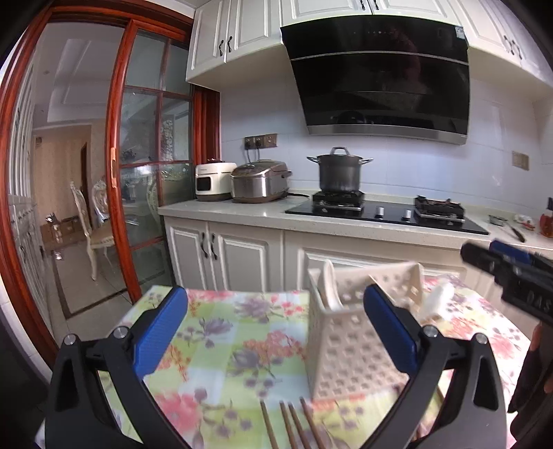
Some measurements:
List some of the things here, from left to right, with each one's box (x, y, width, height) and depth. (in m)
- white dining chair: [92, 179, 18, 47]; 2.301 m
- white kitchen appliance: [195, 162, 42, 39]; 1.154 m
- silver rice cooker: [231, 159, 61, 44]; 1.025 m
- black gas stove: [285, 192, 204, 43]; 0.656 m
- beige plastic basket: [306, 262, 117, 138]; 0.164 m
- gray cooking pot: [307, 147, 67, 45]; 0.832 m

